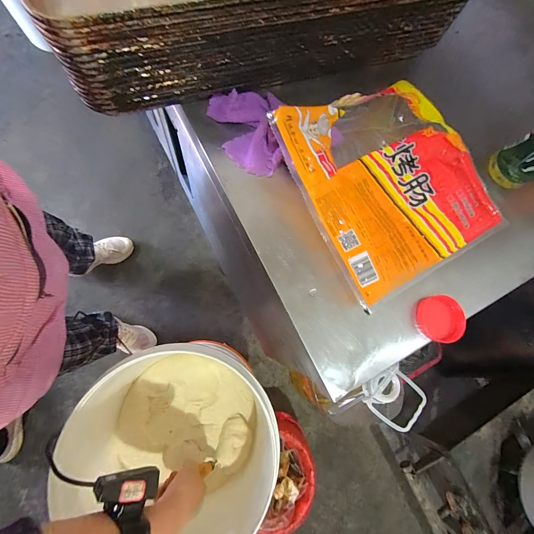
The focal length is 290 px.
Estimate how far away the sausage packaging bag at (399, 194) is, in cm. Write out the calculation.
Edge pixels: (280, 106), (387, 294)
Physical span ≈ 30.8 cm
Span in pixels = √((387 - 280)² + (294 - 106)²) = 216 px
Distance from the camera = focal length × physical span / span in pixels = 290 × 30.8 / 216 = 41.4 cm
